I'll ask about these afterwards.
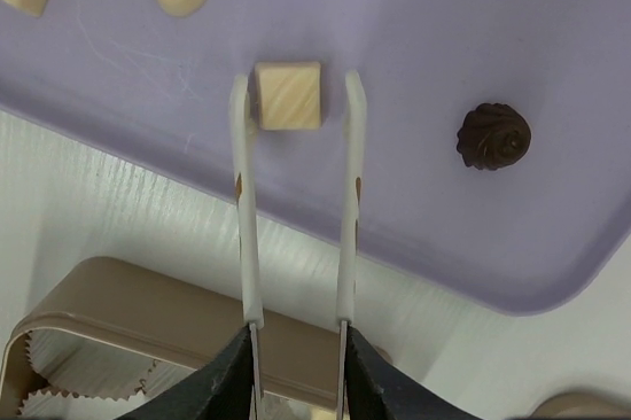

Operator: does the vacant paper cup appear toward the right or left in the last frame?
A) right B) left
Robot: B
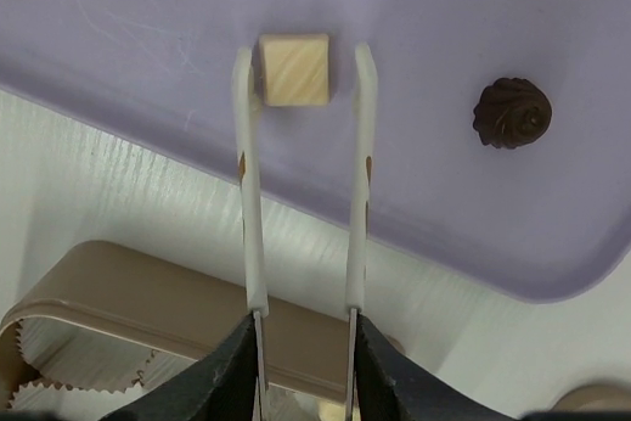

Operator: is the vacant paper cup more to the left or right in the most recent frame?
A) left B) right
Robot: A
